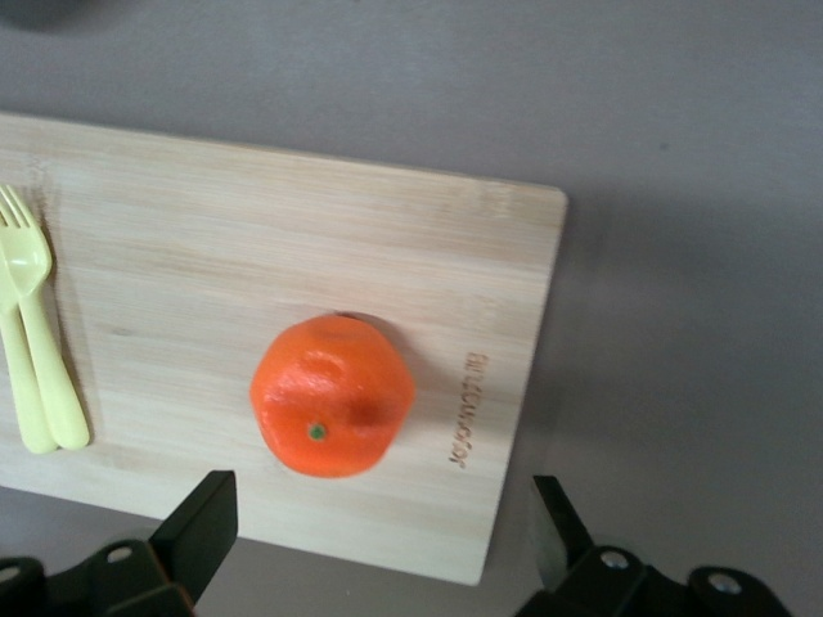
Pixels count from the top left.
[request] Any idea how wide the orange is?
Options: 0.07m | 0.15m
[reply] 0.07m
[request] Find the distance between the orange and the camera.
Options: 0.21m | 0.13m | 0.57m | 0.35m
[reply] 0.21m
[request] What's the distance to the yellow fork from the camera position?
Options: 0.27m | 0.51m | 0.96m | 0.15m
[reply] 0.27m
